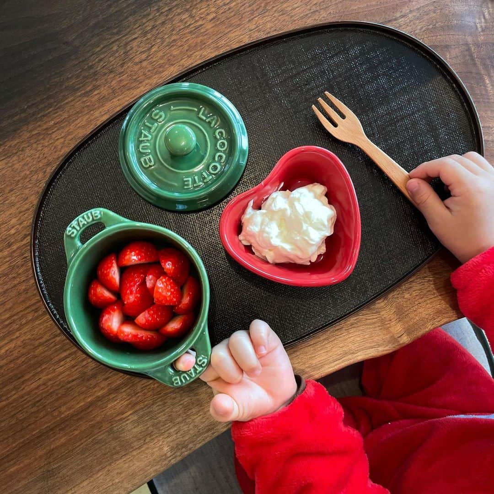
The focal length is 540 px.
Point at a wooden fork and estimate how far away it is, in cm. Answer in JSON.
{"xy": [359, 139], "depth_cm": 43.9}
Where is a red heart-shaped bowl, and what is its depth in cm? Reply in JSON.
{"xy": [292, 179], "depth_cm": 43.6}
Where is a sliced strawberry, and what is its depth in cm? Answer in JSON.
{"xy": [135, 290], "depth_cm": 39.3}
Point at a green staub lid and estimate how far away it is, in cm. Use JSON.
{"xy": [183, 147], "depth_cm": 40.5}
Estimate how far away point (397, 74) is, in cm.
44.9
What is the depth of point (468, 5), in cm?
46.1
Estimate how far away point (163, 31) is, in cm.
45.6
